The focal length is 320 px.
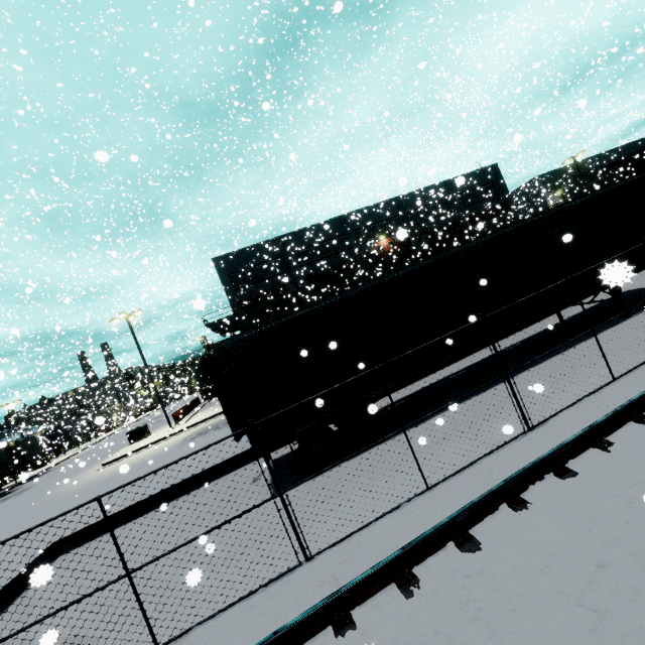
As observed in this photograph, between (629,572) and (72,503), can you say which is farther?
(72,503)

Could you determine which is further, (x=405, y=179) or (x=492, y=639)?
(x=405, y=179)

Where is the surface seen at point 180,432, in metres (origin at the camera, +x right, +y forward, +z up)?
(-10.29, 23.44, -8.02)

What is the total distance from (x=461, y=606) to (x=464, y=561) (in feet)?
1.62

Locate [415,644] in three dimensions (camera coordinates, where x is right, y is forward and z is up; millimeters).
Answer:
(807, 2793, -2789)

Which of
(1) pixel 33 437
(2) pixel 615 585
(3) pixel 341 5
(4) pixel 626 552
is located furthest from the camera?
(1) pixel 33 437

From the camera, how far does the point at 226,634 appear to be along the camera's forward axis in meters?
3.71

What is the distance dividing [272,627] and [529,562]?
9.06 feet

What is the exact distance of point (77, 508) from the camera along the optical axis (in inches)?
159

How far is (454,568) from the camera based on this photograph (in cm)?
333

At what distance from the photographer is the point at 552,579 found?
2.86m

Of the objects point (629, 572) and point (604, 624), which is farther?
point (629, 572)

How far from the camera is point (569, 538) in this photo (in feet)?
10.4

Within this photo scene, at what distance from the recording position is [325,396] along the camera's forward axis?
820 centimetres

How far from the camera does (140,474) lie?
15586mm

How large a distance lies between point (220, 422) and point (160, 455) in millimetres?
3829

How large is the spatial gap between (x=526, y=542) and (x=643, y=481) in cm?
146

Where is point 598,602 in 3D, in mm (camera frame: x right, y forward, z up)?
(2175, 2545, -2207)

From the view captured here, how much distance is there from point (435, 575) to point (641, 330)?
9.43 meters

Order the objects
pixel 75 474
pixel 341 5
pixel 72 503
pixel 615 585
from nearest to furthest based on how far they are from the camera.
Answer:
pixel 615 585 → pixel 341 5 → pixel 72 503 → pixel 75 474

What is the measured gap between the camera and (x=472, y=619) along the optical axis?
9.23 ft

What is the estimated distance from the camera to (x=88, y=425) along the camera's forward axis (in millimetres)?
72938

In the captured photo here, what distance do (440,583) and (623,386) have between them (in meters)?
4.78
